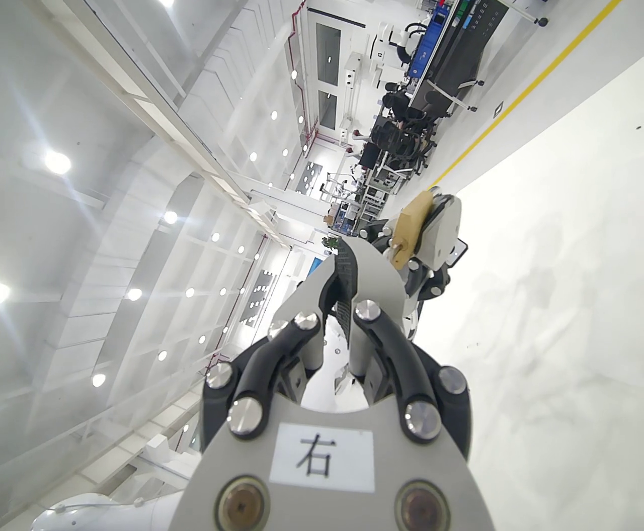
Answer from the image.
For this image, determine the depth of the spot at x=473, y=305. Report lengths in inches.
15.6
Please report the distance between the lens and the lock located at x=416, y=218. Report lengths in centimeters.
19.1
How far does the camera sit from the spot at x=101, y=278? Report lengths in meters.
3.374
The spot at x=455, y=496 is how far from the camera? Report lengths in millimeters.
52
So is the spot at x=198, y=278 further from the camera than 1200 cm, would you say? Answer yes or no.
No.
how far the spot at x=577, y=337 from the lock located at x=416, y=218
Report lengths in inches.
8.2
